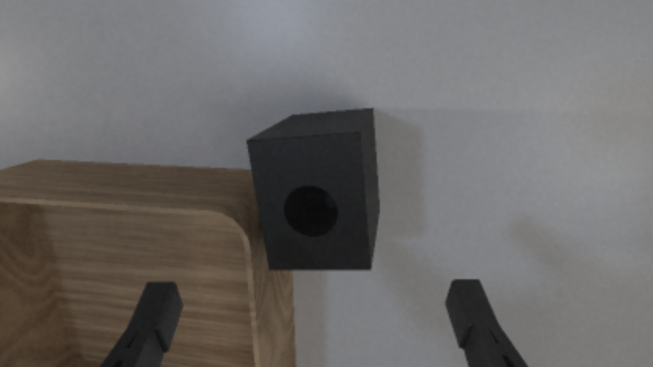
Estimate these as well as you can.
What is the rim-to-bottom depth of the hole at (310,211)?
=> Approx. 1.4 inches.
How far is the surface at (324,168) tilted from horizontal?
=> Approx. 0°.
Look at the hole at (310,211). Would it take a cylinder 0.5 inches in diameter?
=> Yes.
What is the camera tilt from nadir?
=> Approx. 21°.
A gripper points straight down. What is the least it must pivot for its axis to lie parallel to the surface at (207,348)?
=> Approx. 90°.
